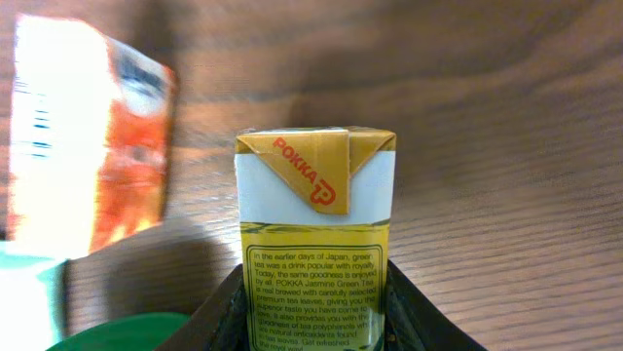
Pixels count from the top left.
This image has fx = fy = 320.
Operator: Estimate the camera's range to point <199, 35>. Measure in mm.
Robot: 145 mm.
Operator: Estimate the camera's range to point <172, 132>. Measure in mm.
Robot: 148 mm.
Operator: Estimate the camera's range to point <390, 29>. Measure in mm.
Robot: 140 mm.
